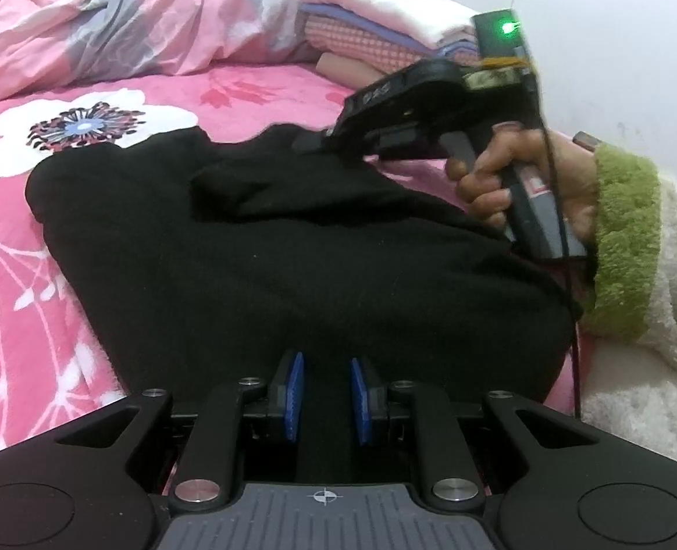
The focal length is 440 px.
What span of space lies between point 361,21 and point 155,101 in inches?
11.65

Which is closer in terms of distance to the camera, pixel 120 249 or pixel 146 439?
pixel 146 439

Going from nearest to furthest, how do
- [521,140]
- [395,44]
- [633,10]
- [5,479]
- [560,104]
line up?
[5,479] → [521,140] → [395,44] → [633,10] → [560,104]

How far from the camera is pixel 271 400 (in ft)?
0.323

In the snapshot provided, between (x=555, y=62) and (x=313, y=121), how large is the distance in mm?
1129

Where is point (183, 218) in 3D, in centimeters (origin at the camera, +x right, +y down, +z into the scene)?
(-7.8, -2.8, 21.0)

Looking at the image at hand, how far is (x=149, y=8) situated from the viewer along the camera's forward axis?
45.8 cm

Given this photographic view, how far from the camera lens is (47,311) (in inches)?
6.64

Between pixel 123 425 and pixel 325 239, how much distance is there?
5.87 inches

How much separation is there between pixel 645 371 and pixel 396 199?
0.205 m

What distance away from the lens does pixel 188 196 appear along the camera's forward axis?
0.230 meters

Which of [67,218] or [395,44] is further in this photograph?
[395,44]

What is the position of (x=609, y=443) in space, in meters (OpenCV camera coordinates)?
(0.052, 0.033, 0.067)

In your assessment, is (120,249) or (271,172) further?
(271,172)

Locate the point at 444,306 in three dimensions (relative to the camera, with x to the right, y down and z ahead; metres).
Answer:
(0.046, 0.014, 0.186)

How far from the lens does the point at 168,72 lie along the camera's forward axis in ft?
1.702

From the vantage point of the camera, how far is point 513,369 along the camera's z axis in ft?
0.575

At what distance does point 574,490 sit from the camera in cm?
5.7

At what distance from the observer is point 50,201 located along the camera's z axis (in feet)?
0.677

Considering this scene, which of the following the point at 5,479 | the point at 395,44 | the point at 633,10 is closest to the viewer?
the point at 5,479

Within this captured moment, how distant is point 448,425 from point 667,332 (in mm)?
240

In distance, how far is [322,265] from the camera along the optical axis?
197mm

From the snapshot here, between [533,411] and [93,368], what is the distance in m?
0.149
